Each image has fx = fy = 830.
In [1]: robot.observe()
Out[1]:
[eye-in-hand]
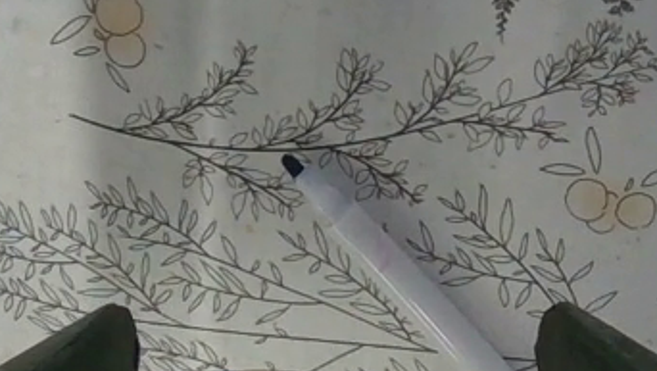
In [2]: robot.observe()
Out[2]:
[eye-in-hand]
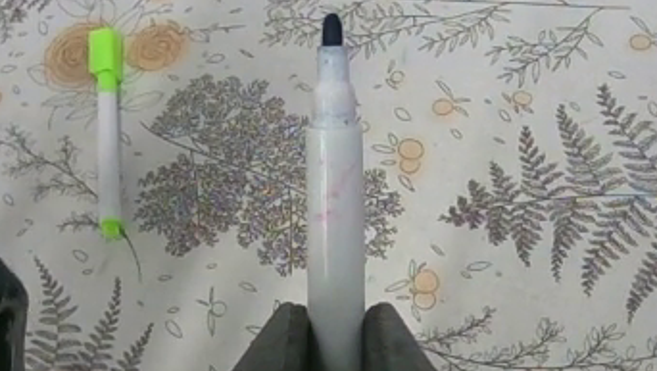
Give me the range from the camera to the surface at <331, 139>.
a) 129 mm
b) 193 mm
a) 129 mm
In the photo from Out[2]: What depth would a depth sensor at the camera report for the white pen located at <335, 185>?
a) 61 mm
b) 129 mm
b) 129 mm
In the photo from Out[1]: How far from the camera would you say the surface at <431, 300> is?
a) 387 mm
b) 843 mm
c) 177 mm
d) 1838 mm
c) 177 mm
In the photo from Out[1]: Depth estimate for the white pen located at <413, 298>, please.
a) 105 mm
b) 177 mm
b) 177 mm
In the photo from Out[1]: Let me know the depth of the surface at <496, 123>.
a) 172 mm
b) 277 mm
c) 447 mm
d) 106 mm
a) 172 mm
